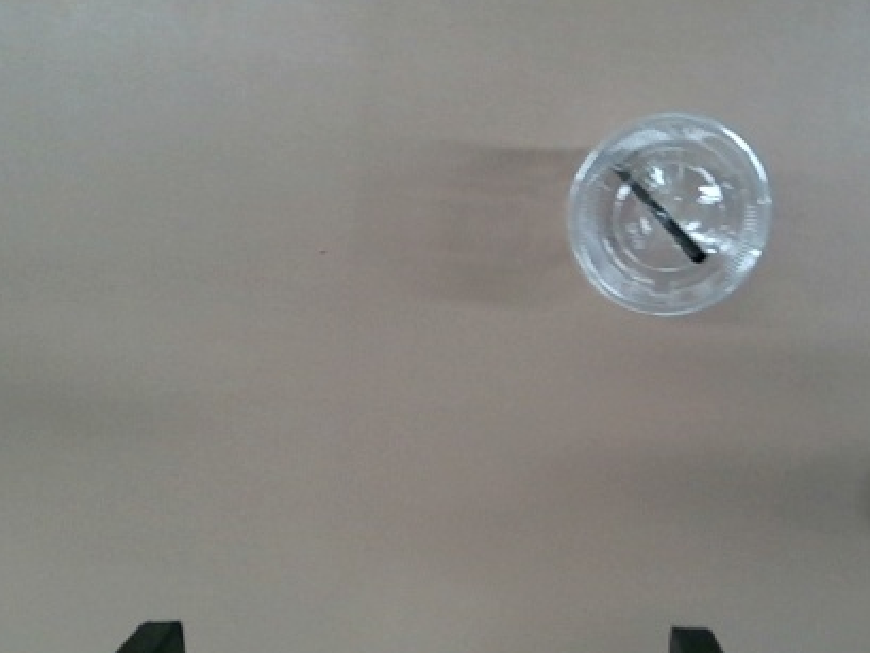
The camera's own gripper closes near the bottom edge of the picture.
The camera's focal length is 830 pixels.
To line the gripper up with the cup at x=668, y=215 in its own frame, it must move ninety-six millimetres up.
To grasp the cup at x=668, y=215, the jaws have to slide right.
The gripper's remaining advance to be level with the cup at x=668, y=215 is two hundred fifty-five millimetres.
